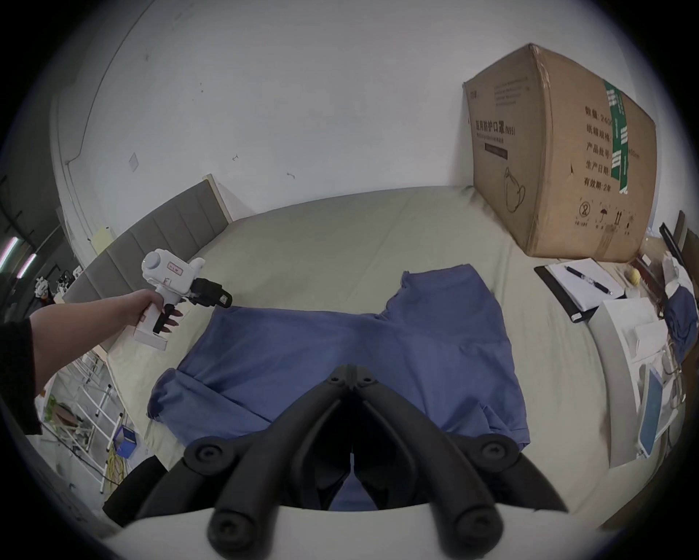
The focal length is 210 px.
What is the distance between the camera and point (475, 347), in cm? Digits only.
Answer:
25.7
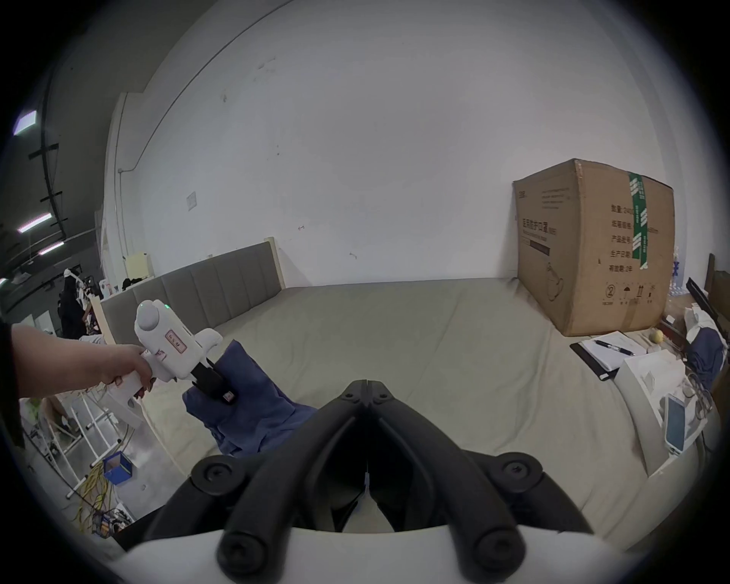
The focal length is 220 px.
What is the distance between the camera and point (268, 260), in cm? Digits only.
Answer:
136.8
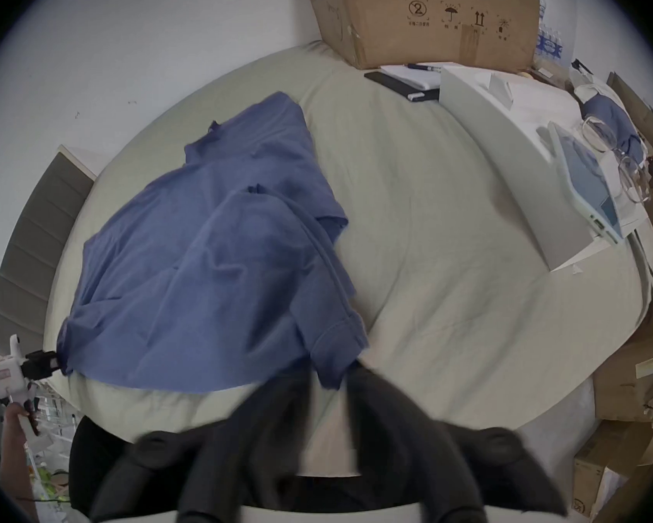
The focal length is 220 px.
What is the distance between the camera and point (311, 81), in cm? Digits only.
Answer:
35.4
